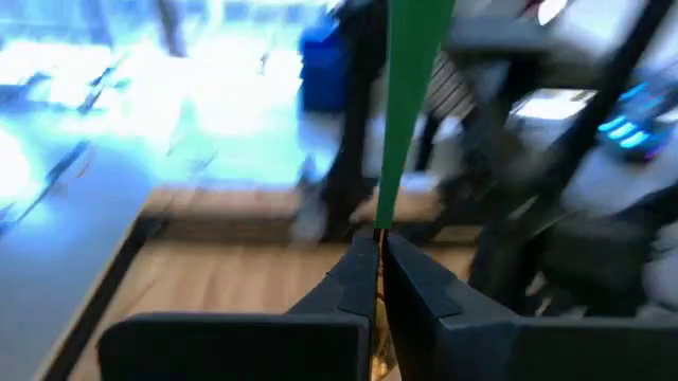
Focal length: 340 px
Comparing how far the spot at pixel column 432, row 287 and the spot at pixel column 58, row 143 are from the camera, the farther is the spot at pixel column 58, row 143.
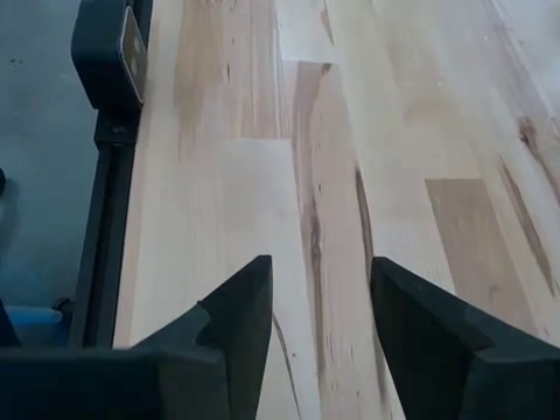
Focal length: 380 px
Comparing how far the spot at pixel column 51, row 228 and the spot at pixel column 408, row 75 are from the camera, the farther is the spot at pixel column 51, row 228.
